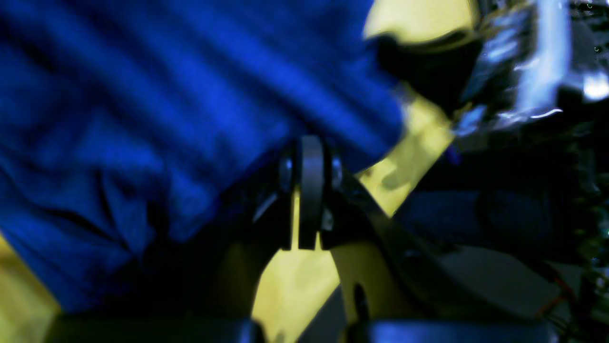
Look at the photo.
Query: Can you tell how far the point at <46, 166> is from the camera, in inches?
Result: 3.8
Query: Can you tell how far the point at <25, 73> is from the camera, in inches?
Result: 3.7
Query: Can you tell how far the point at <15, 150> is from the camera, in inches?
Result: 3.7
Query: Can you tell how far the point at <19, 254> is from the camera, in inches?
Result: 3.6
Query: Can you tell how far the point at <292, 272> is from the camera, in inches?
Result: 6.7
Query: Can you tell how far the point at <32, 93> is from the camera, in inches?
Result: 3.8
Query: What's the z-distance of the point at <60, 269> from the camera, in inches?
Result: 3.9
